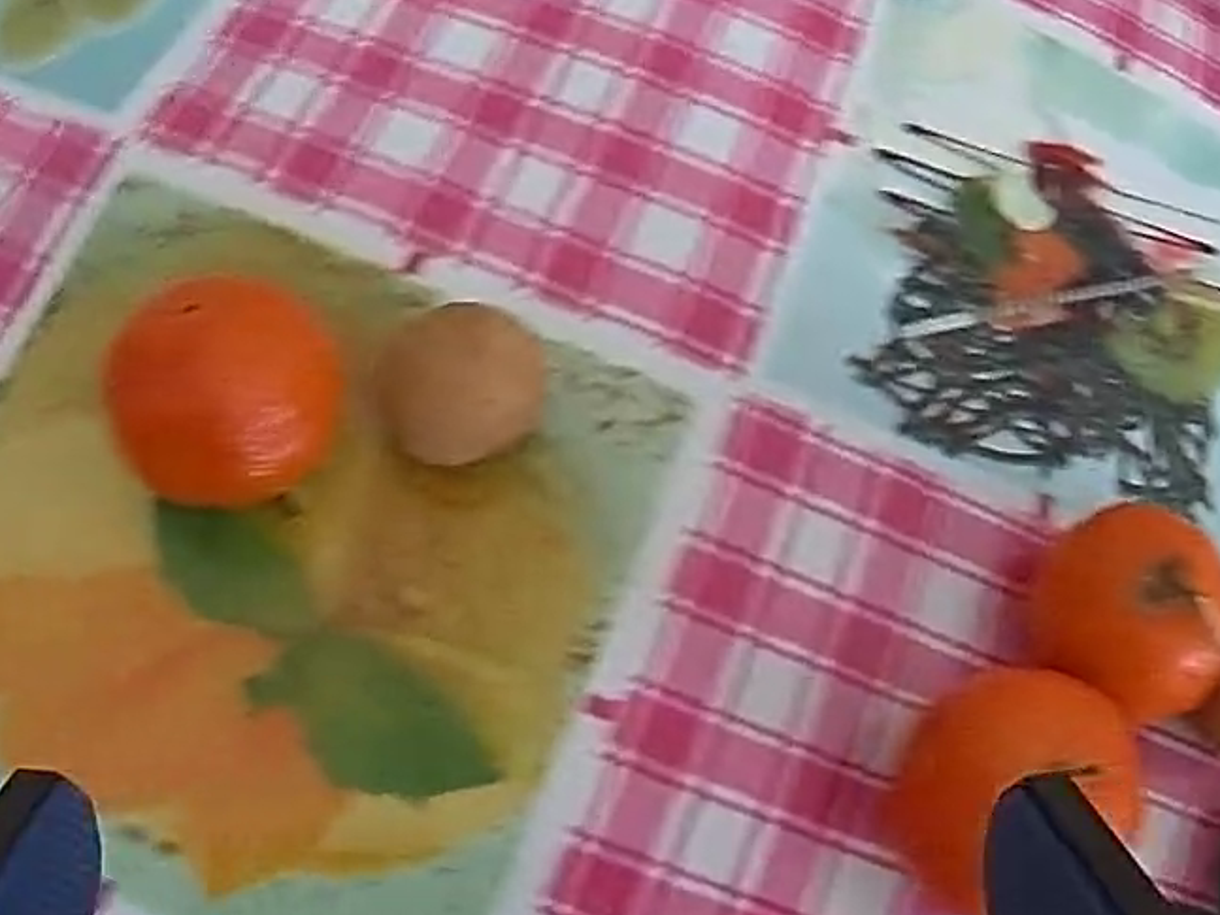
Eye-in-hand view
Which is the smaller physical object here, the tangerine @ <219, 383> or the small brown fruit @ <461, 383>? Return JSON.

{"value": "small brown fruit"}

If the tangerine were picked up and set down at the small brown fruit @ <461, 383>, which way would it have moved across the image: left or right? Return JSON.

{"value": "right"}

